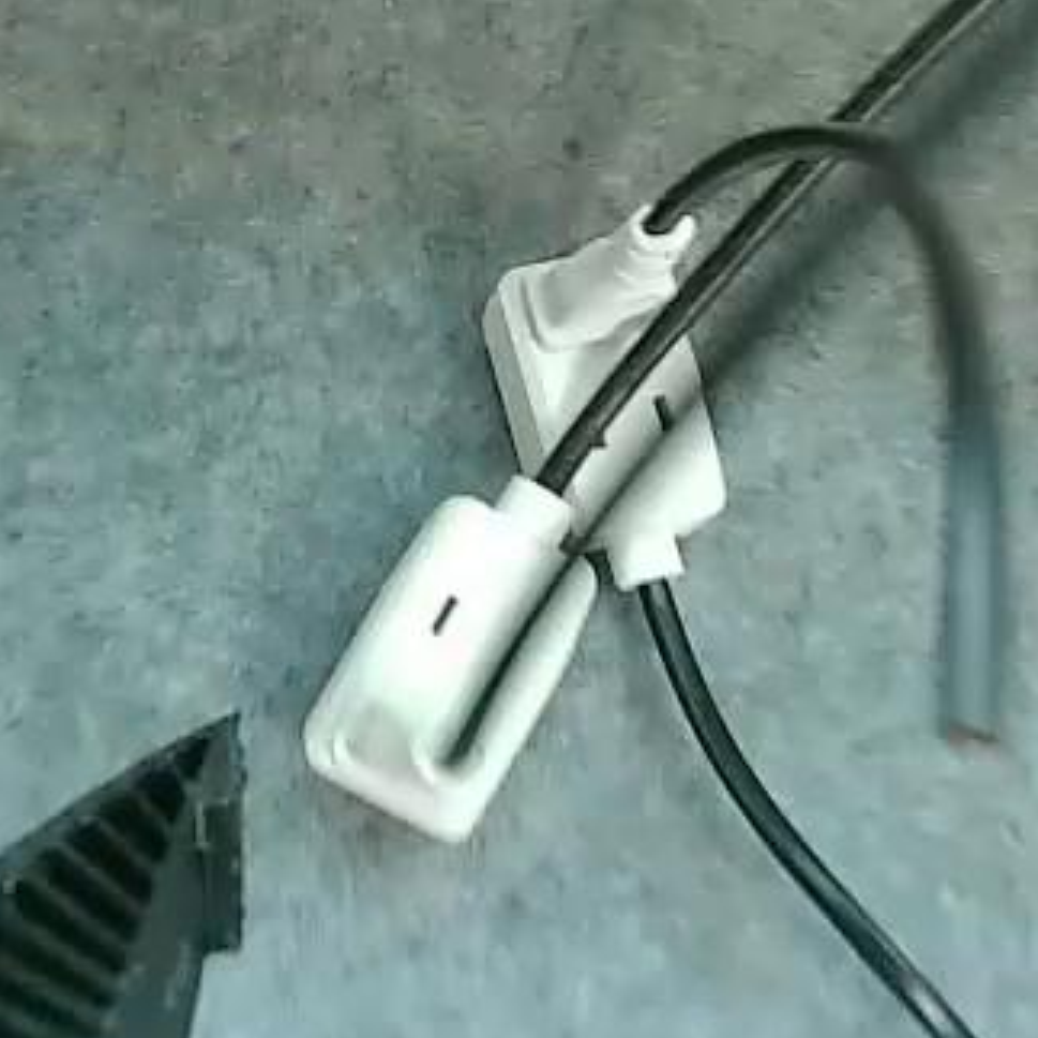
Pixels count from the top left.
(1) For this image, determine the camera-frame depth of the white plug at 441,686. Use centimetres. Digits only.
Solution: 22.5
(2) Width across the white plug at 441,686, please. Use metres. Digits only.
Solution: 0.032
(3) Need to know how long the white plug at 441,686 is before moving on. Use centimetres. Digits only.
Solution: 5.8
